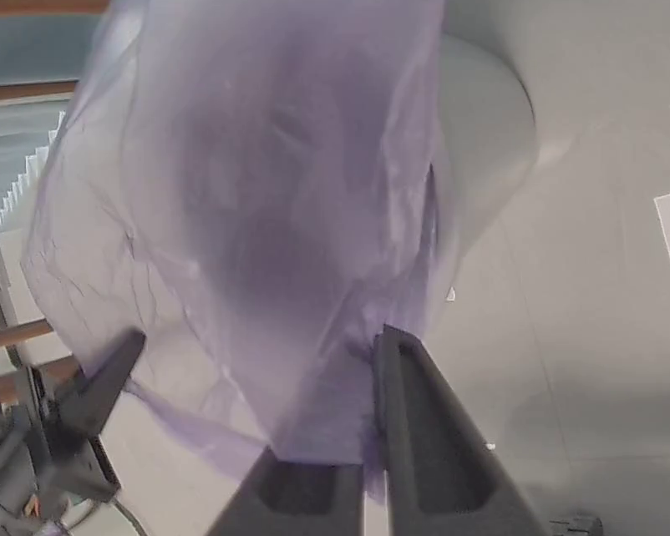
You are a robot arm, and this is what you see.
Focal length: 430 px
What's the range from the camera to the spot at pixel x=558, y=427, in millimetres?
459 mm, roughly.
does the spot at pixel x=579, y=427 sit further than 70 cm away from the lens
No
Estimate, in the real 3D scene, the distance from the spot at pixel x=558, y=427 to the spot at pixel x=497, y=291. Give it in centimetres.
Roughly 17.6 cm.
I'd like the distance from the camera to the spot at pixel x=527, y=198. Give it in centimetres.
Roughly 39.1 cm from the viewpoint.
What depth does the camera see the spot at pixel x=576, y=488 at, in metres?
I'd estimate 0.474 m.
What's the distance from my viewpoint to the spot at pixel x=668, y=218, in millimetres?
Around 313 mm.
